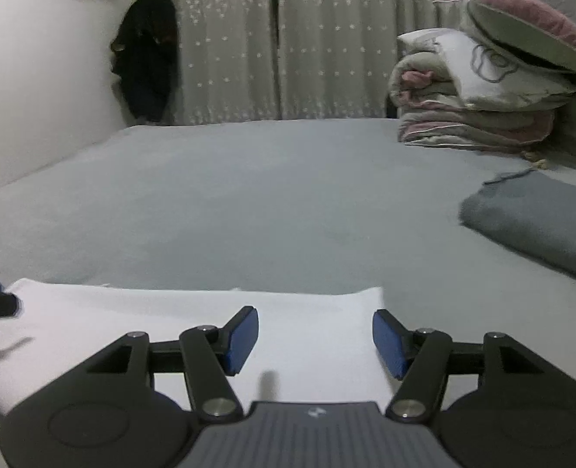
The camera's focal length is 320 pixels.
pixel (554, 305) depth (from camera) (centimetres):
20.1
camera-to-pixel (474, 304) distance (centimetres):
22.3
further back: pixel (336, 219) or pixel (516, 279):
pixel (336, 219)
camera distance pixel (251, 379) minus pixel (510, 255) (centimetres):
-10.2
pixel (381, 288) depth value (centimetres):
25.7
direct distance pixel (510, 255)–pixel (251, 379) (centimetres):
28.3
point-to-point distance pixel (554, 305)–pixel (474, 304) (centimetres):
8.0
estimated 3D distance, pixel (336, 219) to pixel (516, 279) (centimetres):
21.9
